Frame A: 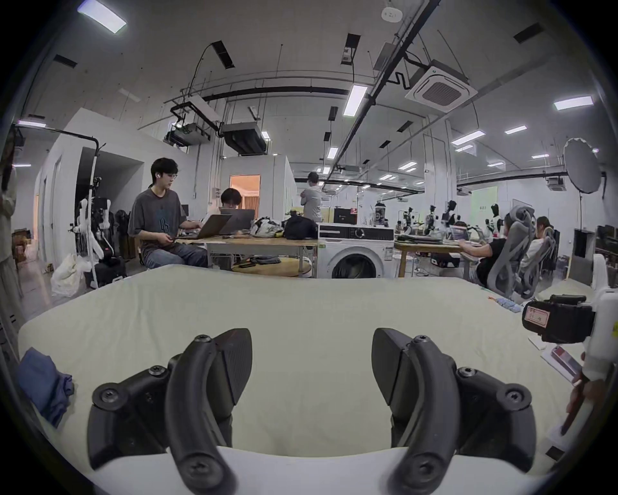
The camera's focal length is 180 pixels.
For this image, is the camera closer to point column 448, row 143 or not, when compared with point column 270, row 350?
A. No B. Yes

A

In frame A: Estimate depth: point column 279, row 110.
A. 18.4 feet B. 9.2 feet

A

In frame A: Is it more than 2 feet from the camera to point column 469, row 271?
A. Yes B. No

A

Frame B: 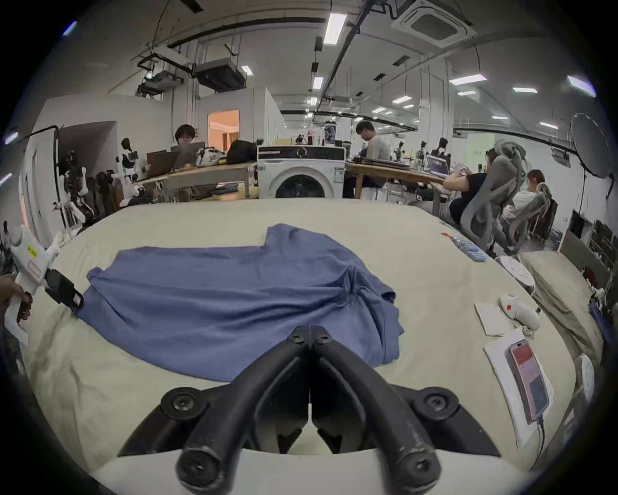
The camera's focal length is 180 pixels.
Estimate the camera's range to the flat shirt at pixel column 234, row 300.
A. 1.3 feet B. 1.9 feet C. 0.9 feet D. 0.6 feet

C

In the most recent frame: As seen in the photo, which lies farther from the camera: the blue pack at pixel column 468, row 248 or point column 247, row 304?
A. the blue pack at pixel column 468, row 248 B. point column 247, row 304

A

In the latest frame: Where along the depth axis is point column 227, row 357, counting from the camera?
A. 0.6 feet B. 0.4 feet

A

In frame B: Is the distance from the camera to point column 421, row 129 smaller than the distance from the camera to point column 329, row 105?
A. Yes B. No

A

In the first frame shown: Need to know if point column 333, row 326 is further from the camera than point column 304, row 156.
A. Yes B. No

B

